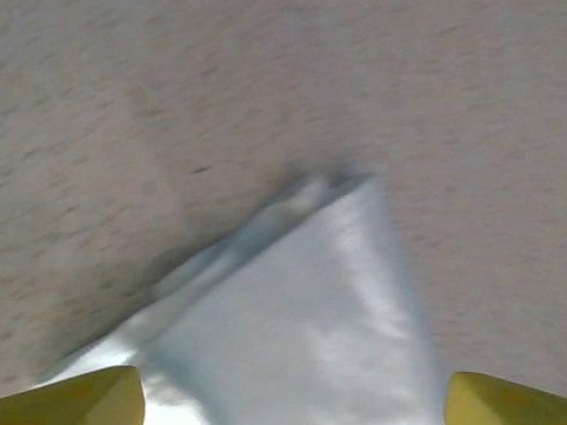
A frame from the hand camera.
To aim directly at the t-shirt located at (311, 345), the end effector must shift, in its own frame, down.
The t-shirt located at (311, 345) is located 15.3 cm from the end effector's fingertips.
